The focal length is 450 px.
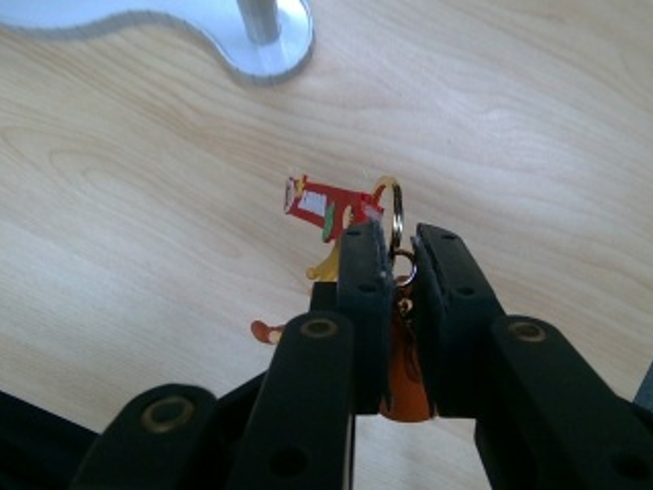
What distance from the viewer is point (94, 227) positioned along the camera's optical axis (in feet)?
0.897

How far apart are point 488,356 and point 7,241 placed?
0.294 metres

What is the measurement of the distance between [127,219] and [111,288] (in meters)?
0.043

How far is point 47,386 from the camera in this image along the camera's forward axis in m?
0.276

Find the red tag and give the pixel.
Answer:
[325,211]

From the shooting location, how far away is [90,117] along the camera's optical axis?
10.69 inches

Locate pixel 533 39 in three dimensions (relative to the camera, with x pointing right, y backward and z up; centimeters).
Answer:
(13.4, -27.5, 13.2)

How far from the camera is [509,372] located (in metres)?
0.063

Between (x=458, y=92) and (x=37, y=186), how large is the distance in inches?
10.23

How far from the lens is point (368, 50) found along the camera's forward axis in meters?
0.273

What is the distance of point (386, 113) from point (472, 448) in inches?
8.69

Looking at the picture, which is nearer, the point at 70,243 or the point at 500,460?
the point at 500,460

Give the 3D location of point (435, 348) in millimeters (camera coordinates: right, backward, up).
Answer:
(20, -81, -19)

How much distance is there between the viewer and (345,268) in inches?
3.52

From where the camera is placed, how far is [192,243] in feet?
0.900

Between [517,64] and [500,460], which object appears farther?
[517,64]

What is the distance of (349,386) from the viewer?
0.062m
